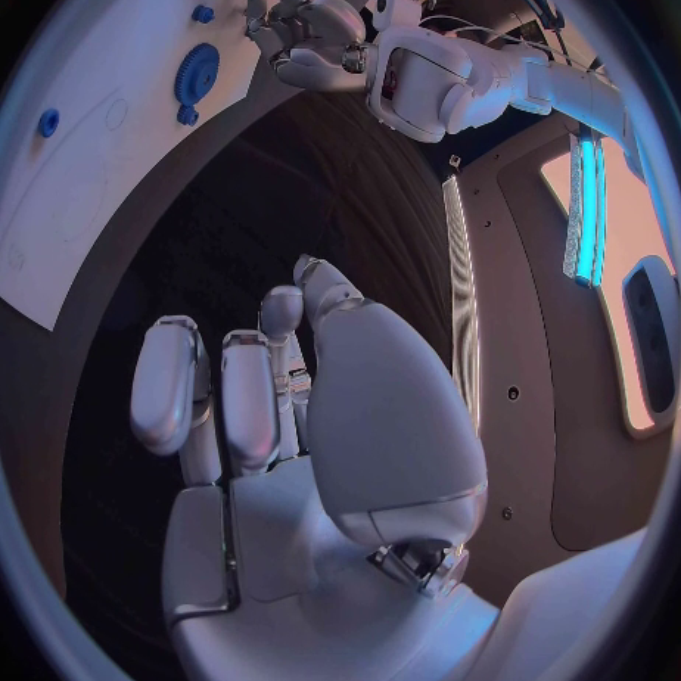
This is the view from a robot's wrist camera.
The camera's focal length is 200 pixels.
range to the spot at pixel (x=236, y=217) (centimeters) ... 56.3
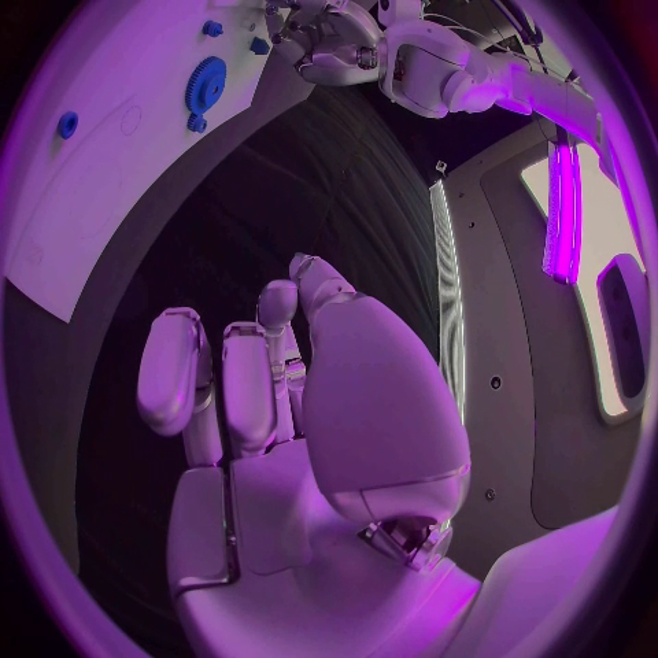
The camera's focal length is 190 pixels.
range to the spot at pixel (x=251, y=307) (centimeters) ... 59.3
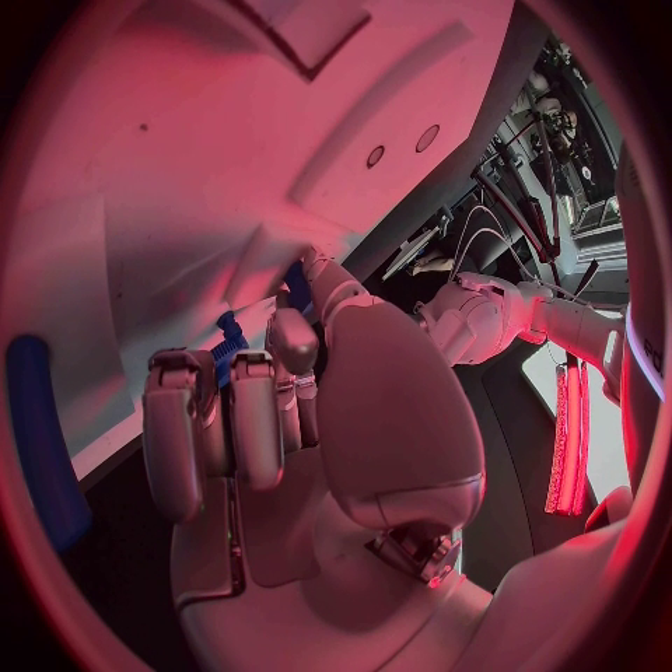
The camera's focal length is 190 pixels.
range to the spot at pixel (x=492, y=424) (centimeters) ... 151.4
